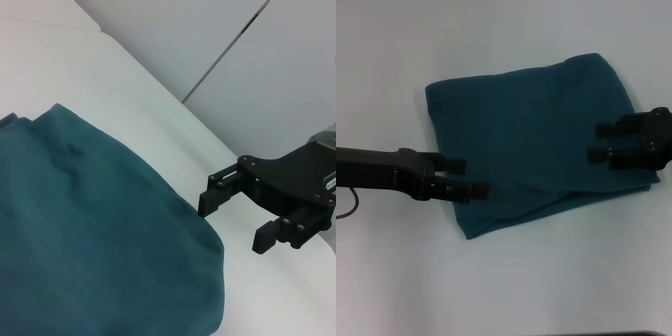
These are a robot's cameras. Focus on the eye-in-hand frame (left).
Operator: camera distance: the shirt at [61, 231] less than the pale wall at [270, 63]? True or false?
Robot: true
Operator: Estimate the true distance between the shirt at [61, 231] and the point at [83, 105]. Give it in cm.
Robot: 24.3 cm
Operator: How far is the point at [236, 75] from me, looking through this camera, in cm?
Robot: 77.8 cm
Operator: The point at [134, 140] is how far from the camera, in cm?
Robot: 54.4 cm
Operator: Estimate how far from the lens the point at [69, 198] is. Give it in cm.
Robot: 33.7 cm
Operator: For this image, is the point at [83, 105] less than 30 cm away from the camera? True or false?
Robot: false
